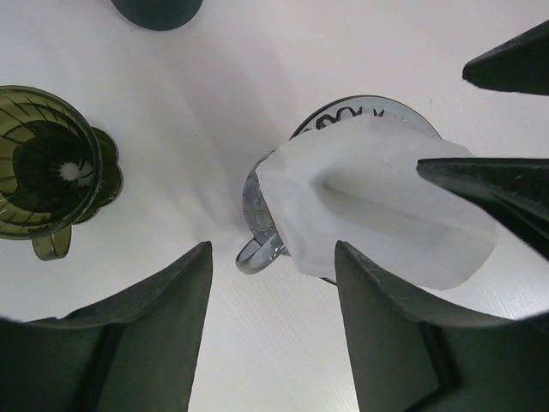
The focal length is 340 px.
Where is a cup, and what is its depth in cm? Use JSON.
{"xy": [54, 184], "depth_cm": 29.9}
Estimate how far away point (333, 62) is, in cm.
34.7
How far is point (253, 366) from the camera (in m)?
0.345
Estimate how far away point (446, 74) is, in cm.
37.1
